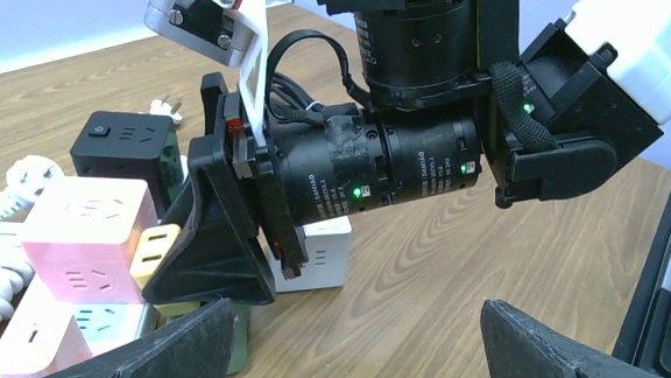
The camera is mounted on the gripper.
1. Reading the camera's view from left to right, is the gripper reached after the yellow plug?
yes
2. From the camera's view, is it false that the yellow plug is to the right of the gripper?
yes
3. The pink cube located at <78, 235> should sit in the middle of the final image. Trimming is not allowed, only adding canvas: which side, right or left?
left
